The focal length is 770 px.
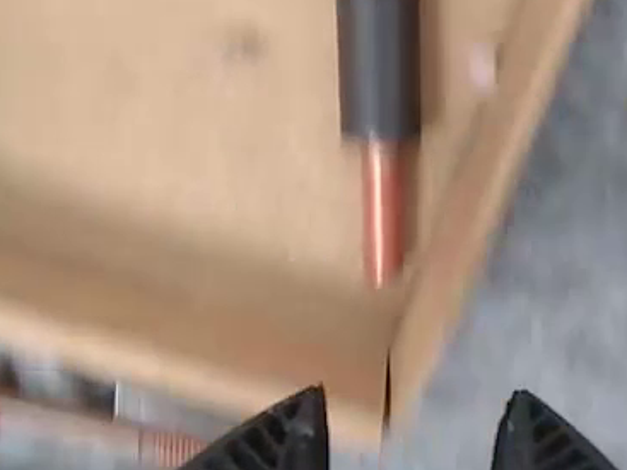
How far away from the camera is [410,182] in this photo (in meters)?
0.192

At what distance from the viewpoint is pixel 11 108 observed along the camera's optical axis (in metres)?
0.202

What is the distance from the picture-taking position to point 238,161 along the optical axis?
0.637 ft

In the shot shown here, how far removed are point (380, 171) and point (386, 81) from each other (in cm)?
2.1

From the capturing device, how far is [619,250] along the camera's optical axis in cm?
18.8

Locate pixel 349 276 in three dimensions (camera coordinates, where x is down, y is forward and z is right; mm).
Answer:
(10, 195, 9)

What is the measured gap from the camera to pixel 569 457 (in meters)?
0.105

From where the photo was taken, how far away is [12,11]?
7.76 inches

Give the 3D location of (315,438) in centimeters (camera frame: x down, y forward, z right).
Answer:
(3.1, 11.5, 0.0)

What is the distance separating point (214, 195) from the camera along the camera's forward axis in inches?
7.73

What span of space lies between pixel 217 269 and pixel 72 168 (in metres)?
0.044

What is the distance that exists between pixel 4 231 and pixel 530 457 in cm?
15.2

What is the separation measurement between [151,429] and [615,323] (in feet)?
0.407

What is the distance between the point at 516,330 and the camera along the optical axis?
194 millimetres

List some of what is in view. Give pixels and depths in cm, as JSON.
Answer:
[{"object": "black sleeve", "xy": [378, 41], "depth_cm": 17.5}]
